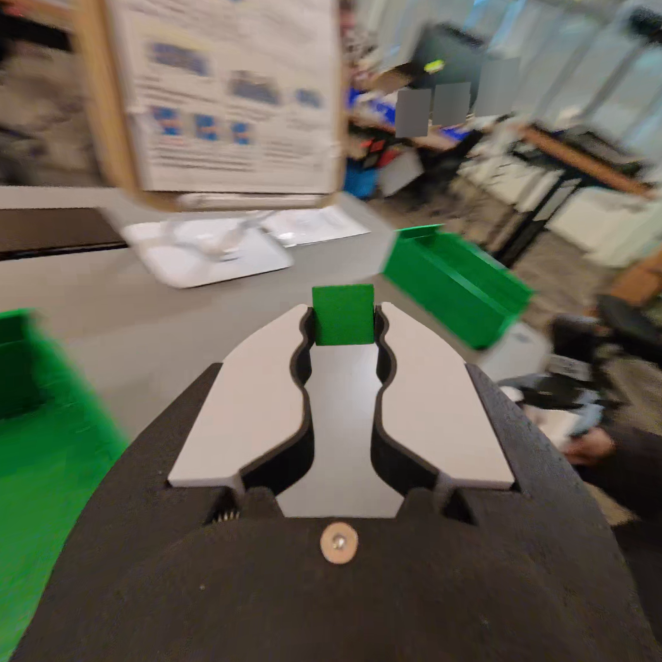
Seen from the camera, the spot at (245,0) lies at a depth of 35 centimetres.
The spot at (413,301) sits 66 centimetres from the camera.
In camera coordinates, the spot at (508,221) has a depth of 344 centimetres.
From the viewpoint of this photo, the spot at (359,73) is 301 centimetres away.
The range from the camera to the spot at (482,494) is 6 centimetres.
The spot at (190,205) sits 36 centimetres from the camera.
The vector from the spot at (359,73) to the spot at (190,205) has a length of 356 centimetres.
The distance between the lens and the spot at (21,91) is 229 centimetres.
